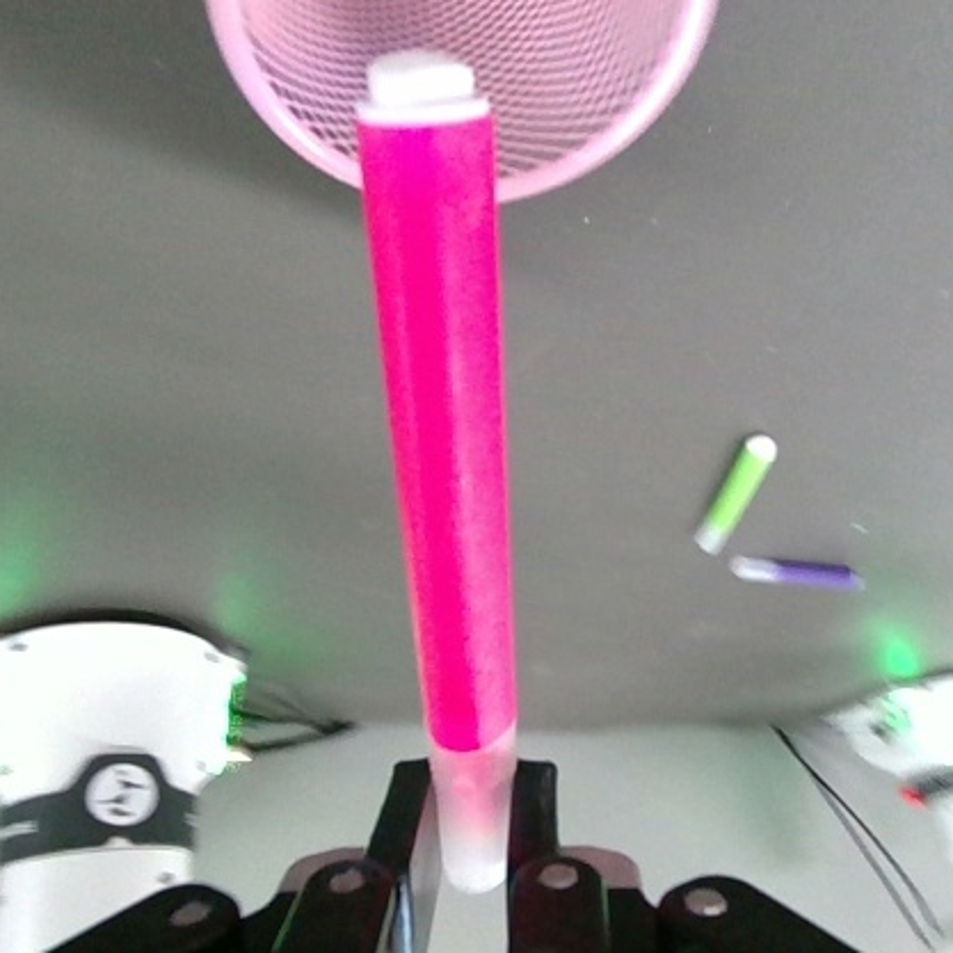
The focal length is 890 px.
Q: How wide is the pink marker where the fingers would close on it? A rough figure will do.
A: Looks like 14 mm.
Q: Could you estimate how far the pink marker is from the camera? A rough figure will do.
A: It's roughly 88 mm from the lens.
